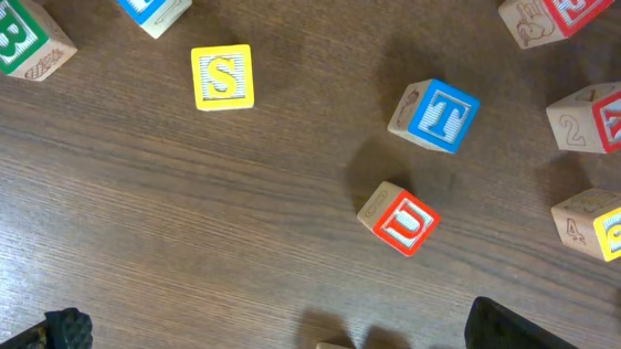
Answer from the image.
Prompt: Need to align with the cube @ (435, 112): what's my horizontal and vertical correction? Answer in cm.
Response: 9.0 cm right, 3.0 cm up

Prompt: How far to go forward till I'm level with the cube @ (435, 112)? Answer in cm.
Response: roughly 12.1 cm

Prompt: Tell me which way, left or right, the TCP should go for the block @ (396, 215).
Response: right

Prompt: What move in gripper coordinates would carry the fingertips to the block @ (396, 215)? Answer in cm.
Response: 7.3 cm right, 2.5 cm down, 10.7 cm forward

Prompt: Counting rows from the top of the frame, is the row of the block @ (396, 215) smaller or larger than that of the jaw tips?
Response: smaller

